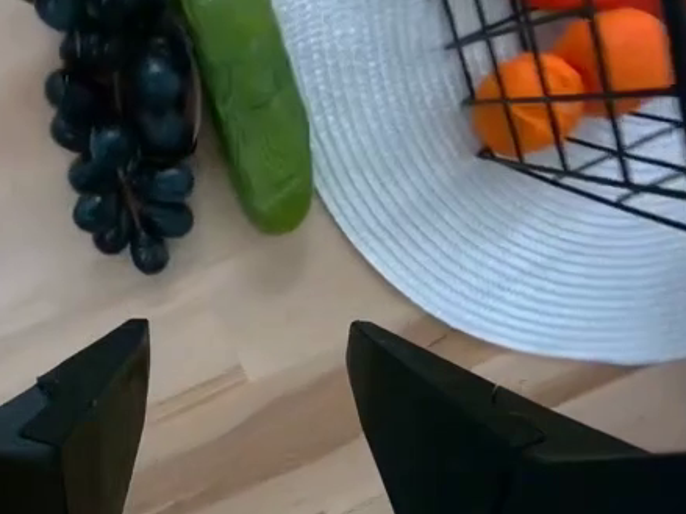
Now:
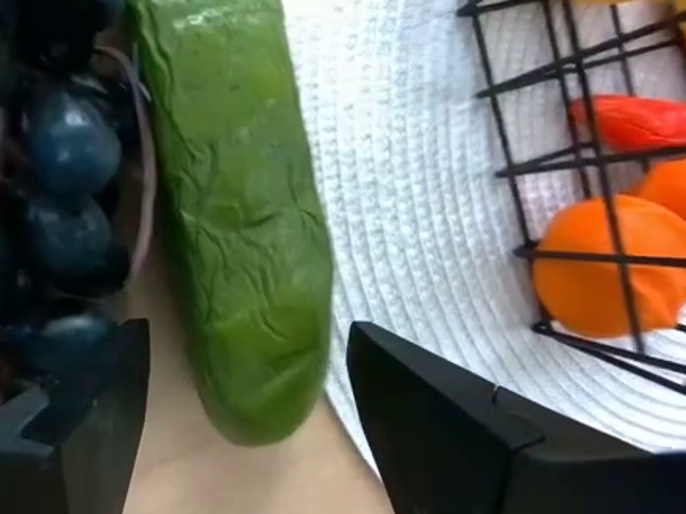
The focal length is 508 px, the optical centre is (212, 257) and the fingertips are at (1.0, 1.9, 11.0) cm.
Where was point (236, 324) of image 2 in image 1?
[253, 164]
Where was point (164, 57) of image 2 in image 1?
[196, 20]
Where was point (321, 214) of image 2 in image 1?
[298, 96]
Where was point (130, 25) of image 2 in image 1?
[178, 5]
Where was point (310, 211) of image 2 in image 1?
[290, 95]
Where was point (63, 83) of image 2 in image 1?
[147, 50]
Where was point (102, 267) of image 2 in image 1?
[179, 141]
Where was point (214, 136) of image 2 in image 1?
[228, 61]
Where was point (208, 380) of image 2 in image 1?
[243, 198]
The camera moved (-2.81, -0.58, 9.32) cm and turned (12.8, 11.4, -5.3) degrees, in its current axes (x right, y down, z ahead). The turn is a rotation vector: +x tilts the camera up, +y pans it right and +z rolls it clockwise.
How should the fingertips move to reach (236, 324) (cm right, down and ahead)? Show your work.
In image 1: (253, 164)
Lens distortion: small
Corrected for the turn = (253, 164) rotated by (-12.8, -11.4, 5.3) degrees = (155, 278)
Parallax in x = 155 − 236 = -81 px
Pixels from centre = 155 − 212 = -57 px
Depth = (focal length × move right − pixels from centre × move ahead) ÷ parallax = (508 × (-2.81) − (-57) × 9.32) ÷ (-81) = (-1427.48 − (-531.24)) ÷ (-81) = -896.24 ÷ (-81) = 11.1 cm
Right of the camera = (x − centre x) × depth ÷ focal length = (236 − 212) × 11.1 ÷ 508 = 0.5 cm
Down from the camera = (y − centre y) × depth ÷ focal length = (324 − 257) × 11.1 ÷ 508 = 1.5 cm
Offset = (right, down, depth) − fingertips = (0.5, 1.5, 11.1) − (1.0, 1.9, 11.0) = (-0.5, -0.4, 0.1) cm
Between the fingers? yes
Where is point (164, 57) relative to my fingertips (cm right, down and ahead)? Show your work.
In image 1: (196, 20)
Lens distortion: small
Corrected for the turn = (196, 20) rotated by (-12.8, -11.4, 5.3) degrees = (114, 139)
Parallax in y = 139 − 57 = 82 px
Pixels from centre = 139 − 257 = -118 px
Depth = (focal length × move down − pixels from centre × move ahead) ÷ parallax = (508 × (-0.58) − (-118) × 9.32) ÷ 82 = (-294.64 − (-1099.76)) ÷ 82 = 805.12 ÷ 82 = 9.8 cm
Right of the camera = (x − centre x) × depth ÷ focal length = (164 − 212) × 9.8 ÷ 508 = -0.9 cm
Down from the camera = (y − centre y) × depth ÷ focal length = (57 − 257) × 9.8 ÷ 508 = -3.9 cm
Offset = (right, down, depth) − fingertips = (-0.9, -3.9, 9.8) − (1.0, 1.9, 11.0) = (-1.9, -5.8, -1.2) cm
Between the fingers? no
